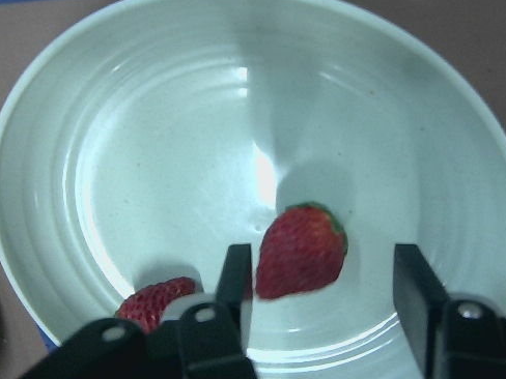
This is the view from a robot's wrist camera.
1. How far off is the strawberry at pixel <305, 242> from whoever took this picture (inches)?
7.0
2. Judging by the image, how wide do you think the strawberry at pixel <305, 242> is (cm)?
3.5
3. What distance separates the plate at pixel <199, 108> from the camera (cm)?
17.9
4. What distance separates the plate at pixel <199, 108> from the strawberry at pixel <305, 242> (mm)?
63
